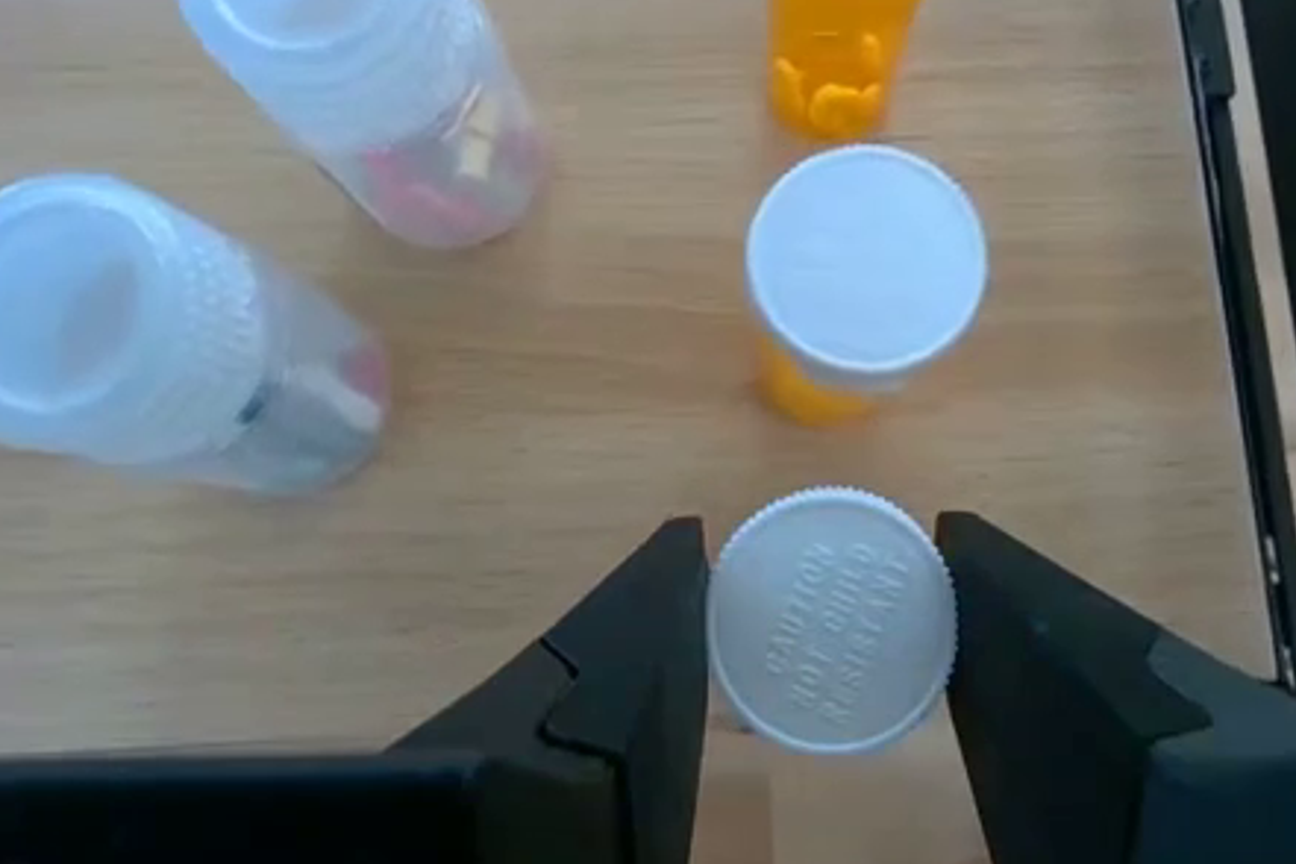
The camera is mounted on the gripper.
1. Report the point-to-point distance between the orange bottle at (830,618) and the white cap at (865,260). Report lengths in cm. Digits only.
3.8
2. For a two-finger grasp, how wide is the white cap? Report lengths in cm. Digits only.
2.6
3. Tell me how far into the scene the orange bottle sits, measured from the camera. Report lengths in cm. Digits only.
9.3
